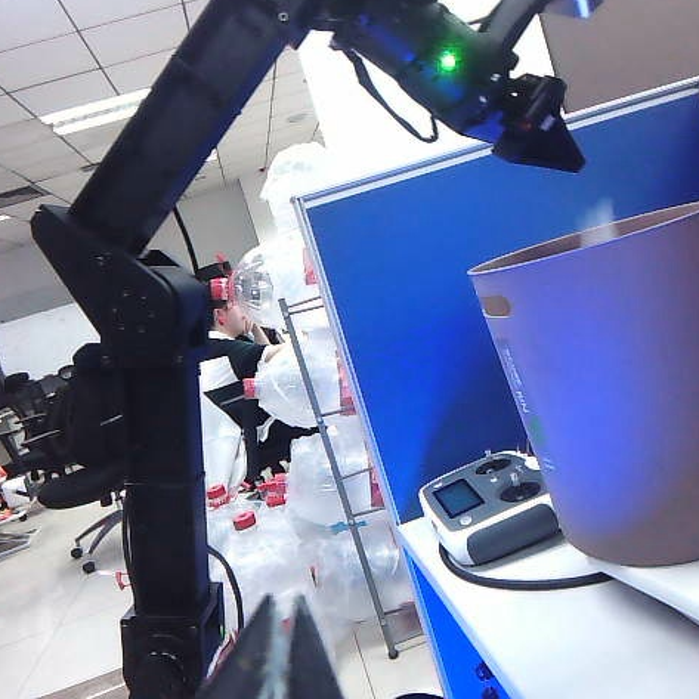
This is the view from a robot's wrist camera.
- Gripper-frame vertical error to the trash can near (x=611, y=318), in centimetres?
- 16 centimetres down
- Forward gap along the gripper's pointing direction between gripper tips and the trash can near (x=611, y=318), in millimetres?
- 360 millimetres
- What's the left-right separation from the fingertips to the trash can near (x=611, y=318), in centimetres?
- 19 centimetres to the right
